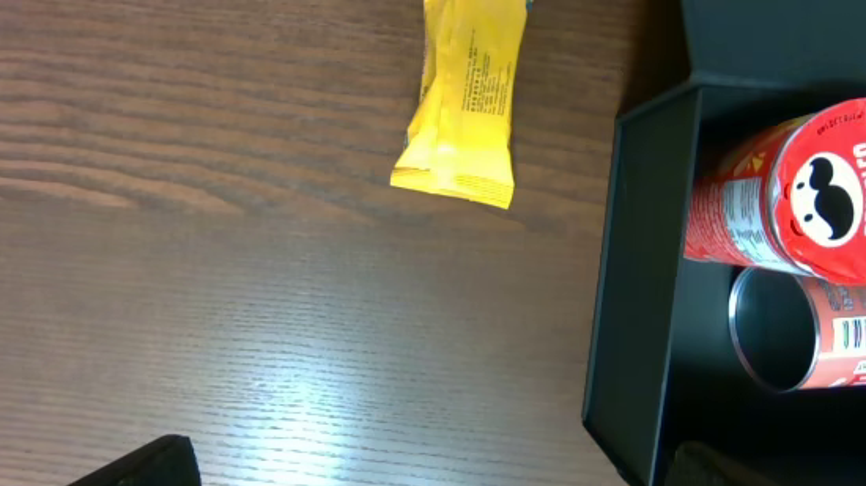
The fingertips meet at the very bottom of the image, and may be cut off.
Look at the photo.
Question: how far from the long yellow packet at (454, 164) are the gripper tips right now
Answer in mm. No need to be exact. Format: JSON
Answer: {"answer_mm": 195}

